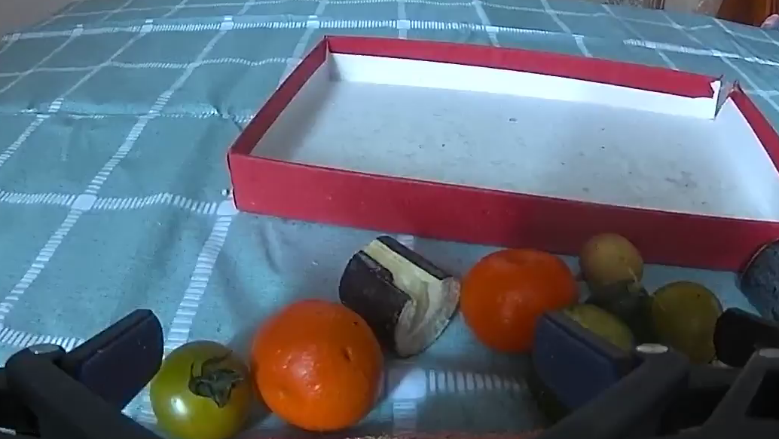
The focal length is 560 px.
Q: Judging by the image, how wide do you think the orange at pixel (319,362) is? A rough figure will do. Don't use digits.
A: four centimetres
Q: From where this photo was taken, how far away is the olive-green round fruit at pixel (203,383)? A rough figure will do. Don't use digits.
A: fifteen centimetres
